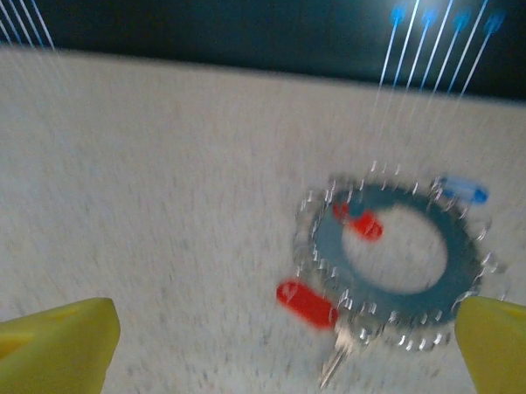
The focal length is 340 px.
With the photo rotated by one half turn, is the blue key at <463, 189> to the right or left of the red key at <306, 302>?
Answer:
left
If this photo were mirrored left-to-right, would the red key at <306, 302> appear on the right or left of the blue key at <463, 189>?
Answer:
right
